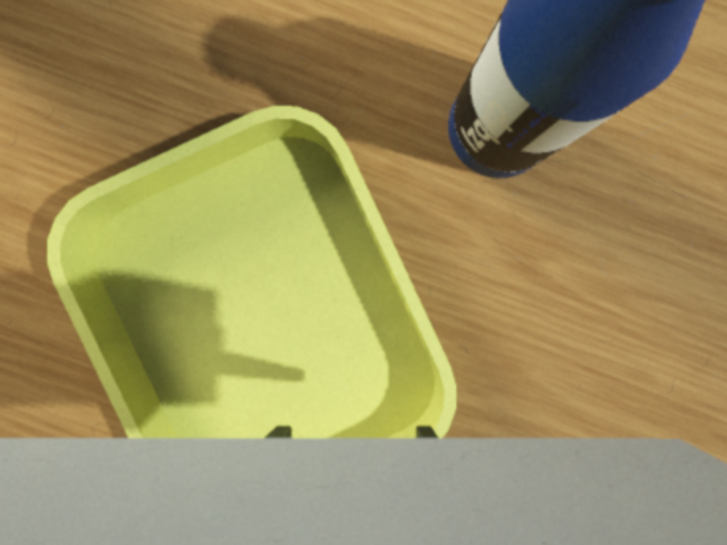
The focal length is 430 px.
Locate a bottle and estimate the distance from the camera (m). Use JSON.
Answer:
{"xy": [569, 64], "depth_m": 0.123}

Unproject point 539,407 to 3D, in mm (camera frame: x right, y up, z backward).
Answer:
(94, -72, -227)

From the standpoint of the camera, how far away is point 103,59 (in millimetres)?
228

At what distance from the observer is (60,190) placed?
228mm

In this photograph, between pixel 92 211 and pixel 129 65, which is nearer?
pixel 92 211

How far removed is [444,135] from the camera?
22.8cm

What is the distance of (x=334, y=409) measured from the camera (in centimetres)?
22.4

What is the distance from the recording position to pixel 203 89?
228 millimetres

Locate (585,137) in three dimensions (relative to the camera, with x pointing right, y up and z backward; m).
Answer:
(0.118, 0.072, -0.229)

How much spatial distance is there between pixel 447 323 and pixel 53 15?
0.851 feet

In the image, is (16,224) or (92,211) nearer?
(92,211)

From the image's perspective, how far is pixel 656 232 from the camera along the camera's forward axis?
22.8 cm

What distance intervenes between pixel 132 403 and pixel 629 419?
25.2 cm

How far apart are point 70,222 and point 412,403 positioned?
0.18 m

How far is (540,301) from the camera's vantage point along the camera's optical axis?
228mm

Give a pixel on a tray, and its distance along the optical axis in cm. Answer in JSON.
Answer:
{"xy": [249, 292], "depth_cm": 22.4}

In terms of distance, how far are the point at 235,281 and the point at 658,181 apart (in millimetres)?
229

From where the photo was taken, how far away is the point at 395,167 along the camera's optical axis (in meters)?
0.23
